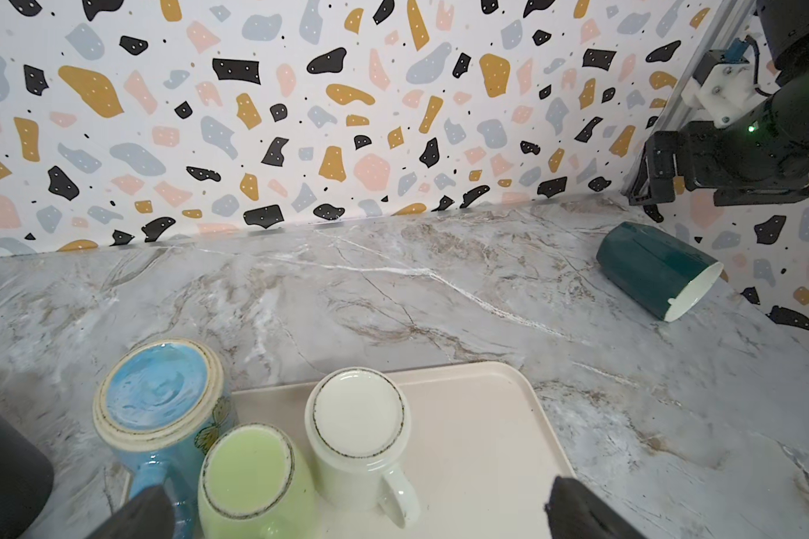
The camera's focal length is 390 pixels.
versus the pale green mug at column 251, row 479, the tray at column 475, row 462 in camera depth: farther
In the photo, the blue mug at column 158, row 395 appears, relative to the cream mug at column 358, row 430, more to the left.
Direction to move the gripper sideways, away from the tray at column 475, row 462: left.
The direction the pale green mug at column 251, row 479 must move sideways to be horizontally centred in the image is right.
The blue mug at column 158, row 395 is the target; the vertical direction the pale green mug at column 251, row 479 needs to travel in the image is up.
